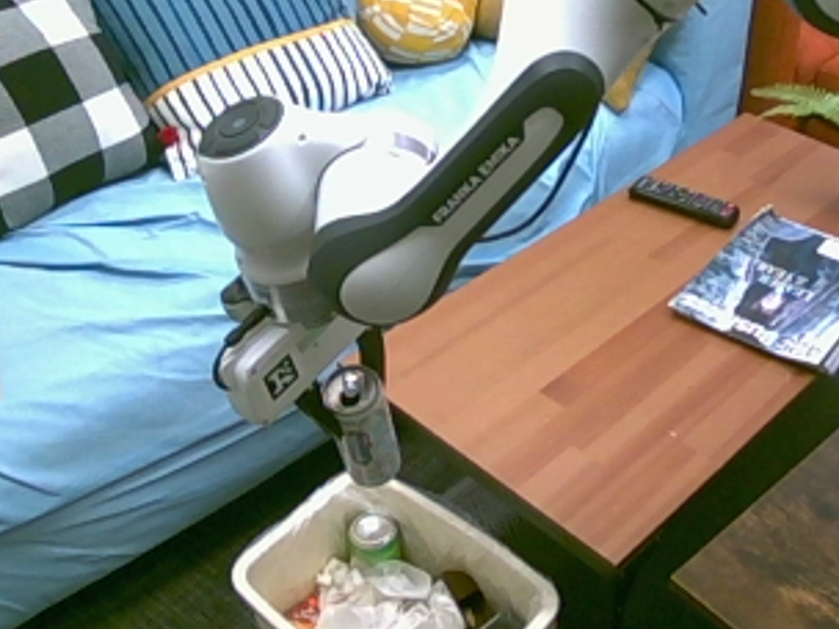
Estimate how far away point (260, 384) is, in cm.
89.5
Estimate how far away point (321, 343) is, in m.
0.942
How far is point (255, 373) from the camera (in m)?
0.885
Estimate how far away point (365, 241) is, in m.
0.748
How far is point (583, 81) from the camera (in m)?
0.716
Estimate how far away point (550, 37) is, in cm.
71.2
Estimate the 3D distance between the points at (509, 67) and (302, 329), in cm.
32.5
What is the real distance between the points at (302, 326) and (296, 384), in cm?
5.5
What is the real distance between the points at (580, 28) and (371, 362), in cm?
44.1
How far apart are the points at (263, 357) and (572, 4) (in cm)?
39.1
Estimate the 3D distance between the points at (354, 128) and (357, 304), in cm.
14.1
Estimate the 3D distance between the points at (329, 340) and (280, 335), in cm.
6.3
